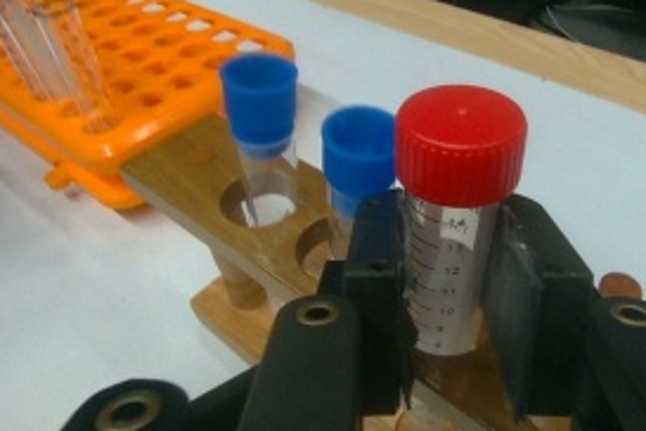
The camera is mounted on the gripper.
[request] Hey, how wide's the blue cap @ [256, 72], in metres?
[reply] around 0.014 m
